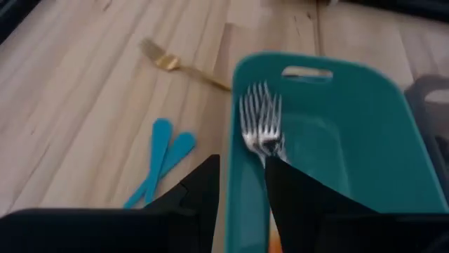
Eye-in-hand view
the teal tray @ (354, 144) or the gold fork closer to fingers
the teal tray

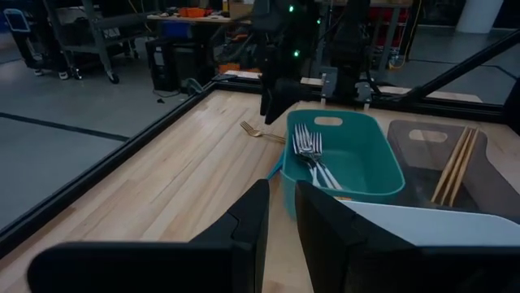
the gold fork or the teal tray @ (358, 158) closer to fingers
the teal tray

